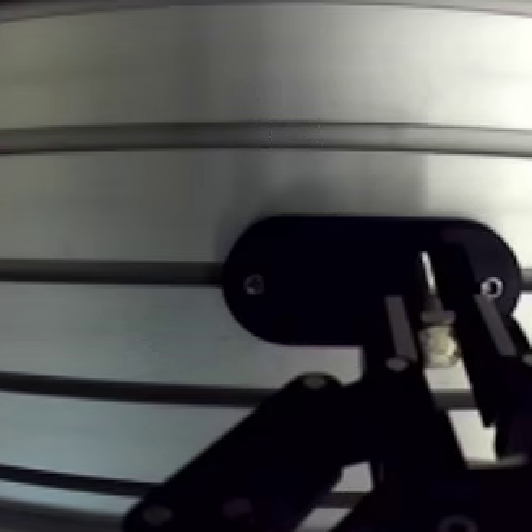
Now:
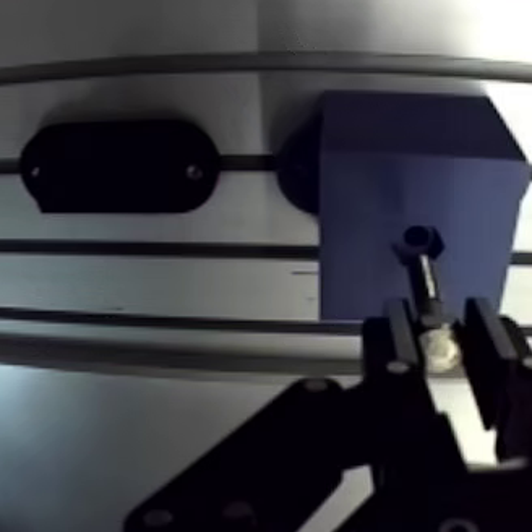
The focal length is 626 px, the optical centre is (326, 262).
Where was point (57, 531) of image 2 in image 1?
out of view
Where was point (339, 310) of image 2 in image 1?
out of view
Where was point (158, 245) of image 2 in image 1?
hidden
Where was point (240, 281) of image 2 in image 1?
hidden
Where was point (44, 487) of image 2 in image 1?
out of view
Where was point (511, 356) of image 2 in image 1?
on the gripper
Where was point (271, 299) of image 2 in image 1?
out of view
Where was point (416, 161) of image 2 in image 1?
out of view
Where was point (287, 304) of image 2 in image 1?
out of view
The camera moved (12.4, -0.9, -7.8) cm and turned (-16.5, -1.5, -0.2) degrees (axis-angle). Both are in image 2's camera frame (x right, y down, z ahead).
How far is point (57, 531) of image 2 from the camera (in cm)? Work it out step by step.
In image 1: out of view, so can't triangulate
Depth: about 47.8 cm
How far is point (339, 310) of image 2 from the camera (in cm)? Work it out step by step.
In image 1: out of view, so can't triangulate
Depth: about 25.0 cm
